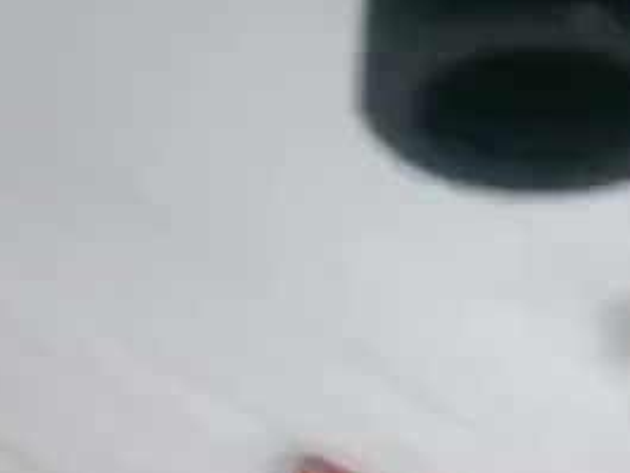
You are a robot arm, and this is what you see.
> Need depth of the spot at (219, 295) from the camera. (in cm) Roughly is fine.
24 centimeters.
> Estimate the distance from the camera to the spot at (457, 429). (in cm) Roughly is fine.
23 centimeters.
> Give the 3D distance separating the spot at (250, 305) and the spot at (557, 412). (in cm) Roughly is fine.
7 centimeters.
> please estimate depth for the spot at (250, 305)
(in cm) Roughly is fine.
24 centimeters.
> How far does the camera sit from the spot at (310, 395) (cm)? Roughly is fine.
23 centimeters.
